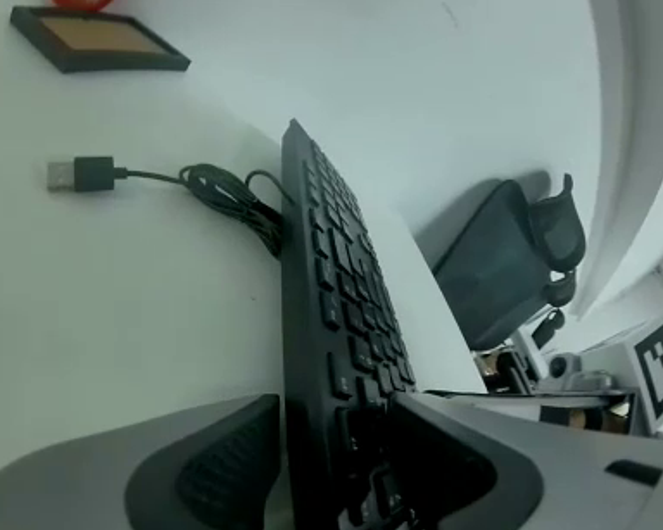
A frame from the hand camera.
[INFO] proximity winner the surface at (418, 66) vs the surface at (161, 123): The surface at (161, 123)
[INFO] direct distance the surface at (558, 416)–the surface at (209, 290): 0.189 m
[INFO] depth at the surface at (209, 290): 0.119 m
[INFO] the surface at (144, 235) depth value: 0.109 m
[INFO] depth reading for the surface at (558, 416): 0.097 m
